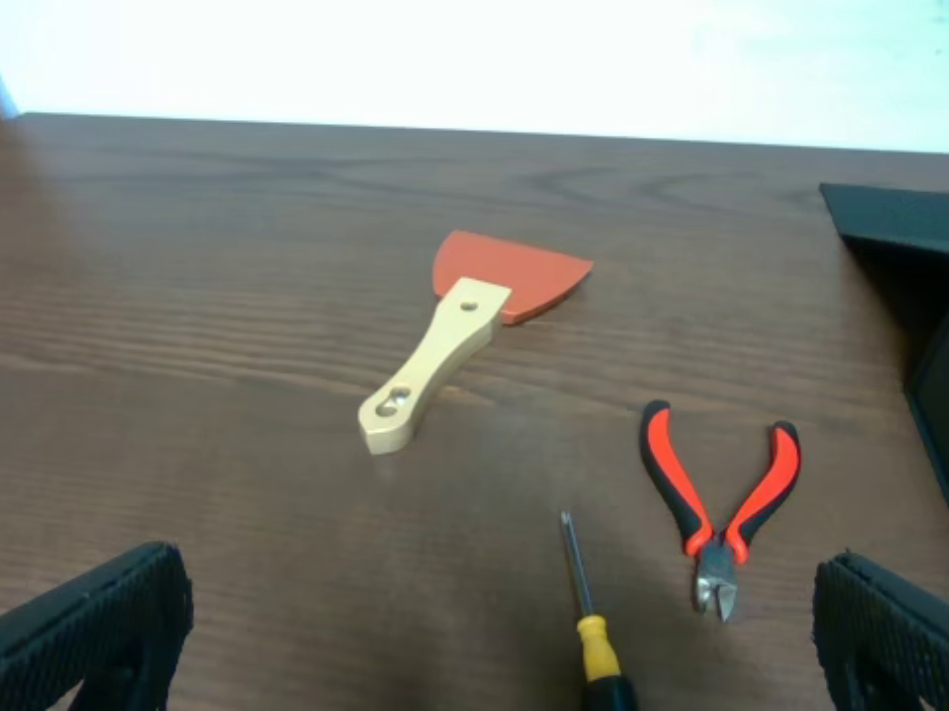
(1) During a left-to-right gripper sweep in the camera's view, is the pliers near (722, 552) reached after or before the gripper's present spot?
1. before
2. after
Solution: 2.
(2) If the wrist camera were remounted upside down, on which side of the pliers near (722, 552) would the gripper show up in its photos, right or left?
1. right
2. left
Solution: 1.
(3) A time-of-flight sensor at the camera times light round trips. Which gives the longer round trip: the orange scraper near (503, 279) or the pliers near (722, 552)?
1. the pliers
2. the orange scraper
Solution: 2.
(4) Sweeping upward from the bottom border of the picture, would the orange scraper near (503, 279) be reached after the pliers near (722, 552)?
1. no
2. yes
Solution: 2.
